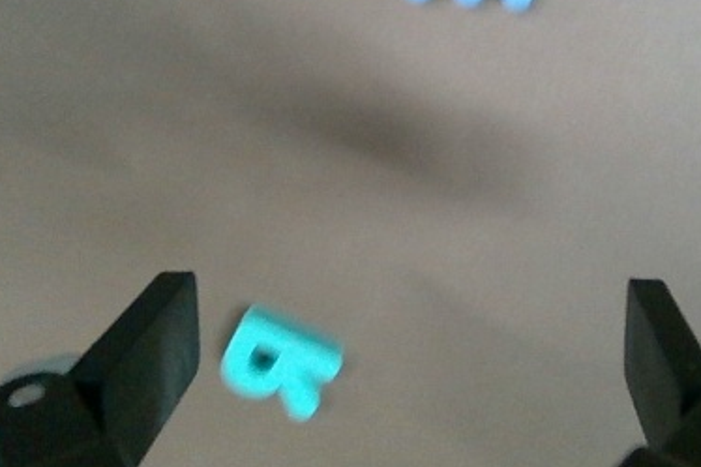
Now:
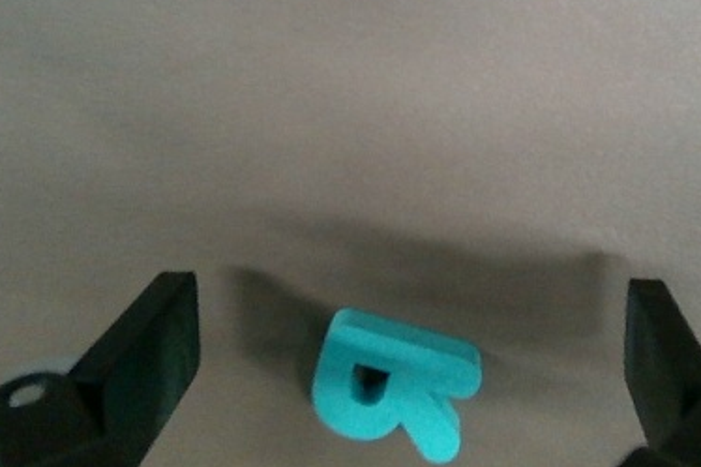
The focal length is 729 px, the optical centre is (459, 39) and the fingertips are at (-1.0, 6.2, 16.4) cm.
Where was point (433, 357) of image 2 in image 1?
[311, 347]
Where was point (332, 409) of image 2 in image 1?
[233, 375]
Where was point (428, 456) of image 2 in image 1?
[292, 412]
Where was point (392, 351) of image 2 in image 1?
[283, 341]
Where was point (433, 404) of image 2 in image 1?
[304, 378]
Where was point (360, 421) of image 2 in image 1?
[251, 385]
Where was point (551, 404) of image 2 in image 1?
[386, 384]
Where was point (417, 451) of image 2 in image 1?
[285, 408]
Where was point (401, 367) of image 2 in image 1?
[287, 352]
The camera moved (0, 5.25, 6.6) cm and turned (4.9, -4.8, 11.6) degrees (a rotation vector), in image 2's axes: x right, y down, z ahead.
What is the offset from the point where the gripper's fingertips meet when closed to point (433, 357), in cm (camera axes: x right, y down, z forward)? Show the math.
In image 1: (311, 347)
Lens distortion: small
Without the rotation = (311, 347) rotated by (-4.9, 4.8, -11.6) degrees = (441, 438)
Parallax in y = 438 - 357 = 81 px
Pixels from centre = 438 - 39 = 399 px
Depth = (focal length * move down - pixels from centre * move ahead) / parallax = (729 * 5.25 - 399 * 6.6) / 81 = (3827.25 - 2633.4) / 81 = 1193.85 / 81 = 14.7 cm
Right of the camera = (x - centre x) * depth / focal length = (433 - 459) * 14.7 / 729 = -0.5 cm
Down from the camera = (y - centre y) * depth / focal length = (357 - 39) * 14.7 / 729 = 6.4 cm
From the fingertips = (right, down, depth) - fingertips = (-0.5, 6.4, 14.7) - (-1.0, 6.2, 16.4) = (0.5, 0.2, -1.7) cm
If I closed now, would that point be between the fingertips? yes
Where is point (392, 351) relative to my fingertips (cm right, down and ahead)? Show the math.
In image 1: (283, 341)
Lens distortion: small
Without the rotation = (283, 341) rotated by (-4.9, 4.8, -11.6) degrees = (412, 436)
Parallax in y = 436 - 351 = 85 px
Pixels from centre = 436 - 39 = 397 px
Depth = (focal length * move down - pixels from centre * move ahead) / parallax = (729 * 5.25 - 397 * 6.6) / 85 = (3827.25 - 2620.2) / 85 = 1207.05 / 85 = 14.2 cm
Right of the camera = (x - centre x) * depth / focal length = (392 - 459) * 14.2 / 729 = -1.3 cm
Down from the camera = (y - centre y) * depth / focal length = (351 - 39) * 14.2 / 729 = 6.1 cm
From the fingertips = (right, down, depth) - fingertips = (-1.3, 6.1, 14.2) - (-1.0, 6.2, 16.4) = (-0.3, -0.1, -2.2) cm
If I closed now, would that point be between the fingertips? yes
